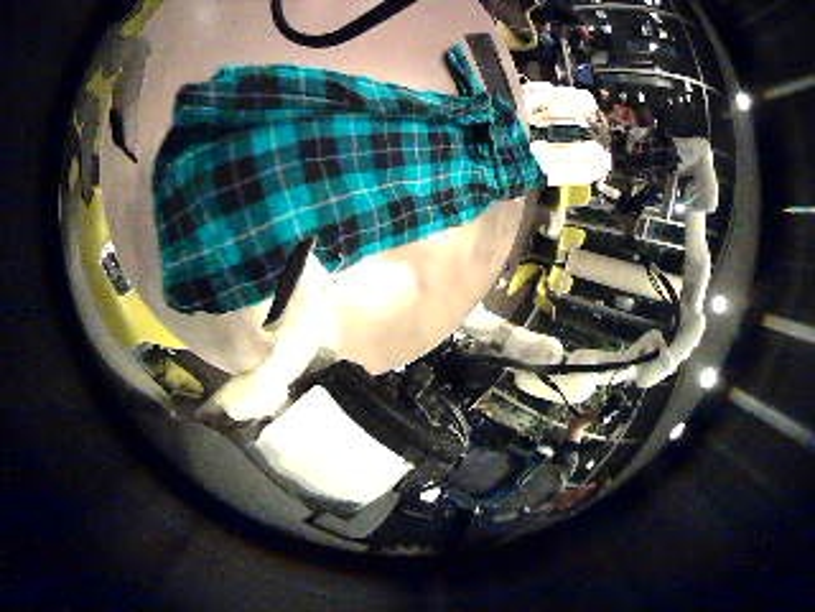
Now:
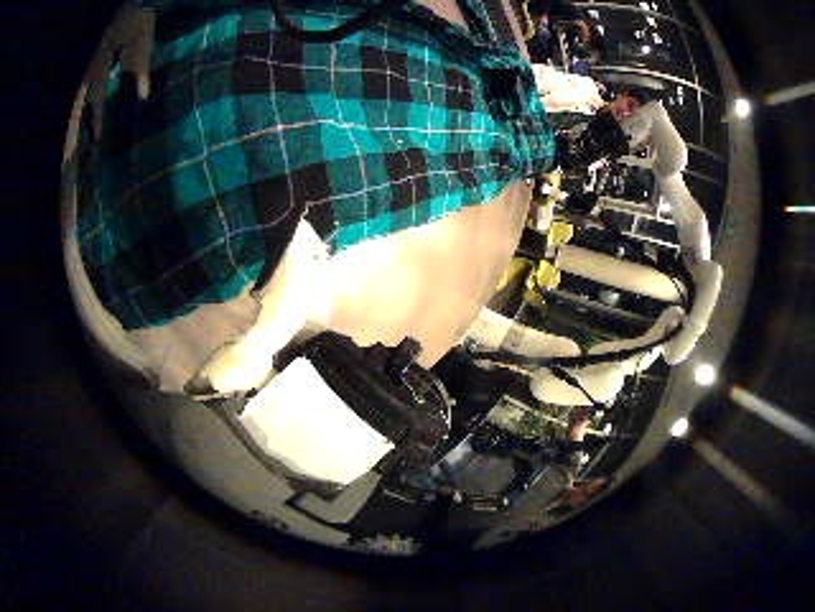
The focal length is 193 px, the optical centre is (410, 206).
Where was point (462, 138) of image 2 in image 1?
[444, 181]
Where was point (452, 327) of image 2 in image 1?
[445, 320]
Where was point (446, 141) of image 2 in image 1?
[432, 185]
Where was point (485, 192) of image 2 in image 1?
[463, 217]
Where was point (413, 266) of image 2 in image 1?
[410, 270]
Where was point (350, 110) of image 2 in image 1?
[366, 182]
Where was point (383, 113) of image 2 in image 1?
[386, 178]
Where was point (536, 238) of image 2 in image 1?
[546, 243]
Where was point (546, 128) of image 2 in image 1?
[527, 156]
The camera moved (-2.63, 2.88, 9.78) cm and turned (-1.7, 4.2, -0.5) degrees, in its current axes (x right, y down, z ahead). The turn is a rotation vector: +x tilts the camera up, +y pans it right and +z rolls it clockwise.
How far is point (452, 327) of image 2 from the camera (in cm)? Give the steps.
In image 1: (445, 320)
Lens distortion: too large to triangulate
Estimated depth ≈ 30.2 cm
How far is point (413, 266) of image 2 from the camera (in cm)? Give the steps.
In image 1: (410, 270)
Lens distortion: small
With the camera's turn undone = (410, 270) rotated by (1.7, -4.2, 0.5) degrees = (395, 264)
Shift in x = 395 - 413 = -18 px
Pixels from centre = 395 - 410 = -15 px
Depth = (focal length × move right - pixels from centre × move ahead) / shift = (193 × (-2.63) - (-15) × 9.78) / (-18) = (-507.59 - (-146.7)) / (-18) = -360.89 / (-18) = 20.0 cm
